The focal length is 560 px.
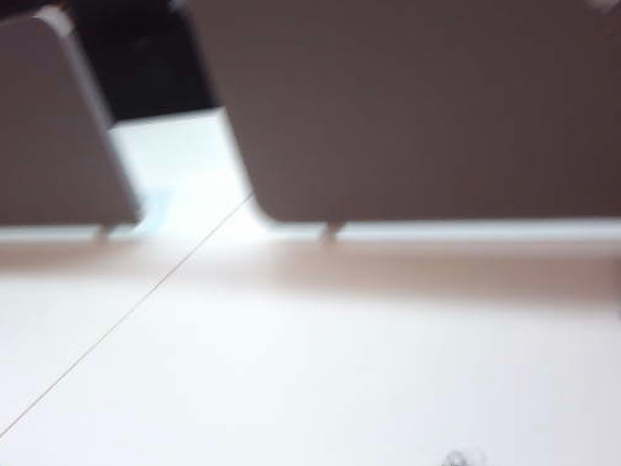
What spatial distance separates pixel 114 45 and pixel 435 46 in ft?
5.346

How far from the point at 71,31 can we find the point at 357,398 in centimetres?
57.2

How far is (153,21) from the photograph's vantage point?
182.7cm

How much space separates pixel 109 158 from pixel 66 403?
0.360 meters

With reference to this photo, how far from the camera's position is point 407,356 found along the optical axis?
492mm

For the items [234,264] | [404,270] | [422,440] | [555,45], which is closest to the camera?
[422,440]

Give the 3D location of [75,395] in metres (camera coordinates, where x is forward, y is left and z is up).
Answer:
(0.544, 0.232, -0.161)

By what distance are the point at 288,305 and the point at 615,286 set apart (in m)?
0.308

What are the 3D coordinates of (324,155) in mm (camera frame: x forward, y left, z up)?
(657, -16, 89)

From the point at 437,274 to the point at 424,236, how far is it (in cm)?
8.6

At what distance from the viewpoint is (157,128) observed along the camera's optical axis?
4.866 feet

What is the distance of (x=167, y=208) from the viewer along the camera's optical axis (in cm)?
95.1

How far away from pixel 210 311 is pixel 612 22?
1.536 ft

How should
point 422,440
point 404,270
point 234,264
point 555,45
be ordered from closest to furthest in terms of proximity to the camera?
point 422,440, point 555,45, point 404,270, point 234,264

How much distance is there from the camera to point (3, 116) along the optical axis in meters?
0.797

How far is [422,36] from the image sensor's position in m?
0.548

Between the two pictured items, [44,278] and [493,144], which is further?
[44,278]

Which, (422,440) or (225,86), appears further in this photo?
(225,86)

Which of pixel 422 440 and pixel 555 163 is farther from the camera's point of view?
pixel 555 163

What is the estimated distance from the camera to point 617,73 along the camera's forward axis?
505 mm

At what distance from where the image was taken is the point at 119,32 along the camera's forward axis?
187.7 centimetres

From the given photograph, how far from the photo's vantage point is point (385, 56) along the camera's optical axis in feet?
1.868

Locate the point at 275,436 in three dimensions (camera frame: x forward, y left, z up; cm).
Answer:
(44.0, 2.8, -16.1)
